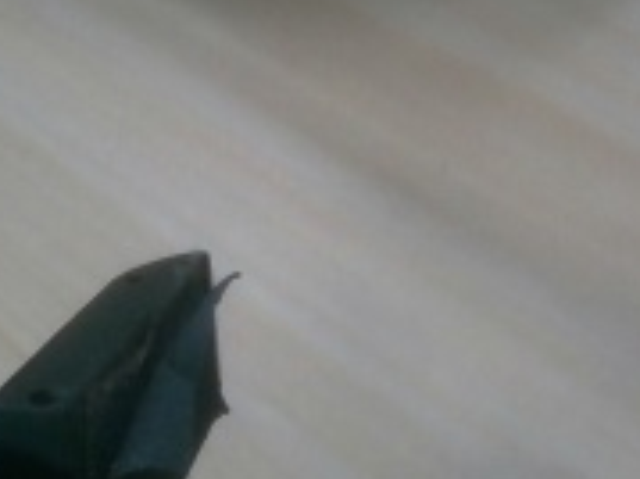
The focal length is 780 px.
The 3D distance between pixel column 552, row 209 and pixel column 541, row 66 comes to 43 millimetres.
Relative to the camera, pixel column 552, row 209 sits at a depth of 165 millimetres.
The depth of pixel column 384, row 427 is 143 millimetres.
